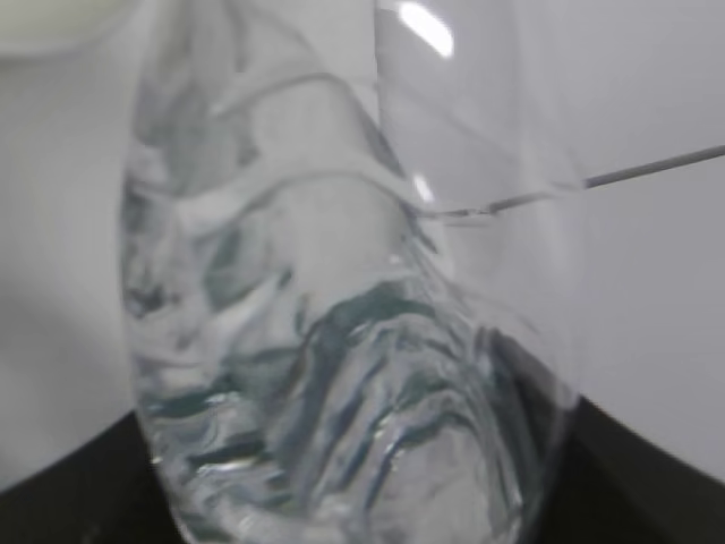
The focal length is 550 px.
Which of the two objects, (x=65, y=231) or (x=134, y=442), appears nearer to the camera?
(x=134, y=442)

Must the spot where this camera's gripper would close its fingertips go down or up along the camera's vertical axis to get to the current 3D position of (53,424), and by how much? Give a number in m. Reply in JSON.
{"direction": "down", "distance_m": 0.033}

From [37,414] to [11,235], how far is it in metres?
0.06

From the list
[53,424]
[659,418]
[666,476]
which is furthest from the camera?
[659,418]

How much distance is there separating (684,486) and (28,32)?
26.0cm

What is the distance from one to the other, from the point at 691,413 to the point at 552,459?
0.31m

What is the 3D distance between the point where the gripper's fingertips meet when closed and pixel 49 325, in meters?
0.14

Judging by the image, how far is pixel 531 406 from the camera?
0.09 meters

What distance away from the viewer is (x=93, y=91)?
247 mm

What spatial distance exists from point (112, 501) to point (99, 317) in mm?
171

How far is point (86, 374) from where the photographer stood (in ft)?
0.68

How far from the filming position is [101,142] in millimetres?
244

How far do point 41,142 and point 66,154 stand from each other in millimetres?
11

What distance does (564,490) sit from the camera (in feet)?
0.26

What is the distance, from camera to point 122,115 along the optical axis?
10.20 inches

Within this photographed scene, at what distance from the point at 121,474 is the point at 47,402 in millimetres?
142

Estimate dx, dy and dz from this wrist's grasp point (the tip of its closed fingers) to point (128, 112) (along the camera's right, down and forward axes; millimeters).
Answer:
(-110, -91, 142)

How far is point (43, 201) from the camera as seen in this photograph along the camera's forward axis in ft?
0.69

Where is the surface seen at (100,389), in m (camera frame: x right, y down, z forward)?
(-0.099, 0.051, 0.209)

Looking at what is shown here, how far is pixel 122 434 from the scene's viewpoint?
0.267 feet

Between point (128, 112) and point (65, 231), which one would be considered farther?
point (128, 112)

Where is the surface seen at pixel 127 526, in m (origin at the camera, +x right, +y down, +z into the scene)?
(-0.028, 0.033, 0.067)

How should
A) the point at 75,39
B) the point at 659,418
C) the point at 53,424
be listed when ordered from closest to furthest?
the point at 53,424 < the point at 75,39 < the point at 659,418

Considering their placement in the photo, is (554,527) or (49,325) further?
(49,325)

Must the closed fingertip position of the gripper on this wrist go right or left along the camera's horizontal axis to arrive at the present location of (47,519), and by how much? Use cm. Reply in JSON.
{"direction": "left", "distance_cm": 3.4}

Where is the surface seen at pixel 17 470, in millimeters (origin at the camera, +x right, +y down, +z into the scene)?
(-108, 69, 175)

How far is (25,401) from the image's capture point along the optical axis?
183mm
